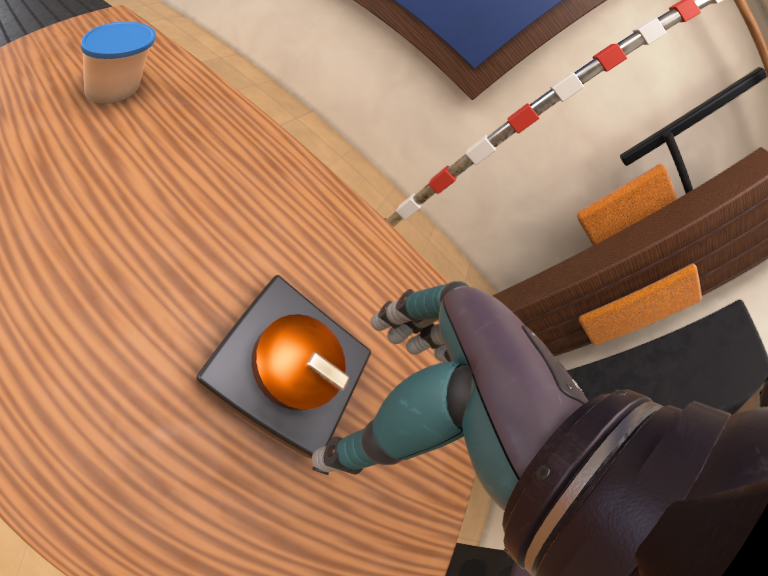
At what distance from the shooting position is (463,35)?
1103 mm

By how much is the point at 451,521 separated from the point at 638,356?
0.887 meters

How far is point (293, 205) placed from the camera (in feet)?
1.283

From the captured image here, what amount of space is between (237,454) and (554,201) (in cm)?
201.9

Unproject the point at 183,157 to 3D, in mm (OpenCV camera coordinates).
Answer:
(-258, -168, 304)

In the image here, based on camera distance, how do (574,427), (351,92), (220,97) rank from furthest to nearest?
(351,92), (220,97), (574,427)

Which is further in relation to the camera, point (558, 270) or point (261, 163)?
point (558, 270)

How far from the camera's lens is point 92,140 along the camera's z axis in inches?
8.64

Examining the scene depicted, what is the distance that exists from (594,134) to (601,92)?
261 mm

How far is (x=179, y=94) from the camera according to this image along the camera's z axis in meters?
0.326

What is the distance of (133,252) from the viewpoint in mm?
233

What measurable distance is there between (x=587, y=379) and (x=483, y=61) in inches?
59.67

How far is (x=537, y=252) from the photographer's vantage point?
196.5cm

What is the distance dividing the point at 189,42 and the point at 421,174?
6.524ft

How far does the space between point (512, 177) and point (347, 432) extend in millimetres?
1819

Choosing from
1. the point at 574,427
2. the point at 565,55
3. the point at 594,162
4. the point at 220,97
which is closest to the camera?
the point at 574,427

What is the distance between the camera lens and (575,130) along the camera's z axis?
132.2cm

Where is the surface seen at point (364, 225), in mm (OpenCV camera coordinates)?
(-30, -97, 464)

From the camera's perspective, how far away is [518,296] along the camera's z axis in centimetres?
160.9

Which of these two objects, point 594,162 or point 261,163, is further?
point 594,162

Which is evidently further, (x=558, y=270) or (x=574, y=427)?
(x=558, y=270)

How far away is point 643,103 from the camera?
1014 mm

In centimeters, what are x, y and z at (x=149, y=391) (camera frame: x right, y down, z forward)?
(-20.9, 9.2, 20.2)
